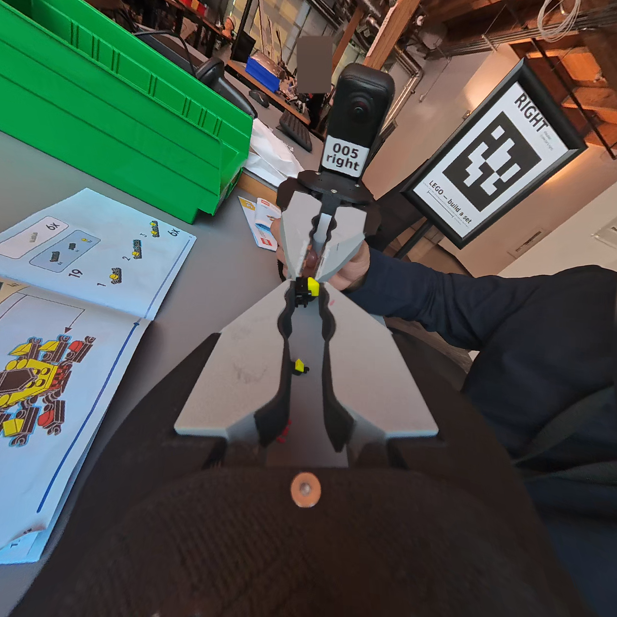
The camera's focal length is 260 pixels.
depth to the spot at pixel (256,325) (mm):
99
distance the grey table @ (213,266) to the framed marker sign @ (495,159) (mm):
700
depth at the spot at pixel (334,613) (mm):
37
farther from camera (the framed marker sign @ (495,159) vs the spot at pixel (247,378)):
framed marker sign @ (495,159)
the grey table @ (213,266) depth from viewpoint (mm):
274
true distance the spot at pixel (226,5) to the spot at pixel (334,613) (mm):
7470
